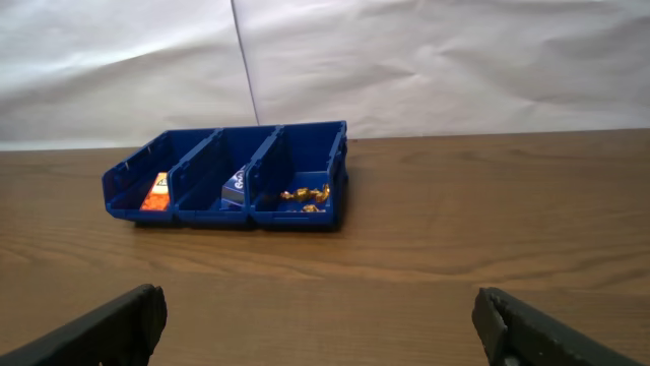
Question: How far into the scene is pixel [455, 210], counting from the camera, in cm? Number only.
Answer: 39.7

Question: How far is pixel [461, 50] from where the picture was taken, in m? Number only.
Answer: 0.502

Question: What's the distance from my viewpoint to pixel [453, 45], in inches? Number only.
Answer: 19.7

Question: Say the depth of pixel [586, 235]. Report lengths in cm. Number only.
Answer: 33.6

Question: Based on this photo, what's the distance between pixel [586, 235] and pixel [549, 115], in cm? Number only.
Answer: 26.8

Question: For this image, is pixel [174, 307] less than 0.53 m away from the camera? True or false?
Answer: true

